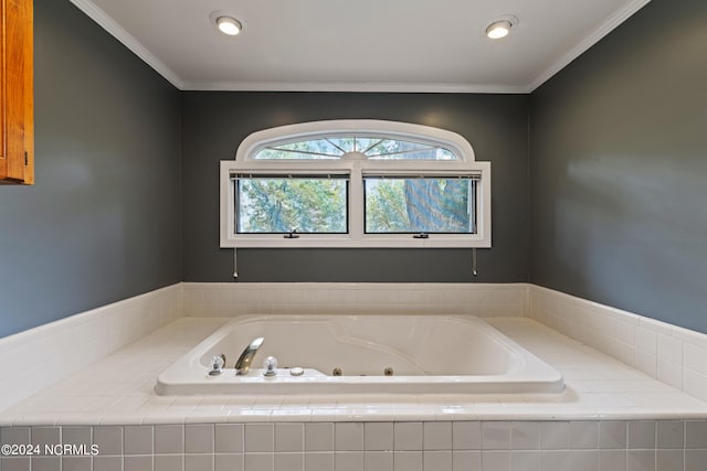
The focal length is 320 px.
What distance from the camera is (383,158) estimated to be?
2303mm

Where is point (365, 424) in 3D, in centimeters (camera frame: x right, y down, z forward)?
(4, 59, 102)

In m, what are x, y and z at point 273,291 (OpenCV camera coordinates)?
(-0.55, 0.39, 2.24)

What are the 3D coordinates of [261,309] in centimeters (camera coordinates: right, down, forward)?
(-64, 51, 223)

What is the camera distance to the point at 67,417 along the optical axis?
3.31 feet

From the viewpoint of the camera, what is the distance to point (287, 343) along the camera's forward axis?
81.6 inches

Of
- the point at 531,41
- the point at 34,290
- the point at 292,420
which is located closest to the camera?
the point at 292,420

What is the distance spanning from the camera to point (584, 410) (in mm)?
1044

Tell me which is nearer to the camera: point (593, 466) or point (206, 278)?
point (593, 466)

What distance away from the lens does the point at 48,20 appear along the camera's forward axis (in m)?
1.28

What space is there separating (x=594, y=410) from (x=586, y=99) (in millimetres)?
1532

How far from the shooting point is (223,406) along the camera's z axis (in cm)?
107

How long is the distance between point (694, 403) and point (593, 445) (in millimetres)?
417

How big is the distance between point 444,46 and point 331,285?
5.24 ft

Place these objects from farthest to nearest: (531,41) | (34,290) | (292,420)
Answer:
(531,41) → (34,290) → (292,420)

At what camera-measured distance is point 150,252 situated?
76.3 inches

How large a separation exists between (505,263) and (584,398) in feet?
4.03

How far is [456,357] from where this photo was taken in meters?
1.96

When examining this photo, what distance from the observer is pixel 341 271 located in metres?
2.26

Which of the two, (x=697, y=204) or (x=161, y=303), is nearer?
(x=697, y=204)

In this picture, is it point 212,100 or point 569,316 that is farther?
point 212,100

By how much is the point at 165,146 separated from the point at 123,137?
0.38 metres

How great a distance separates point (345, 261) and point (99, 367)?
4.63 feet
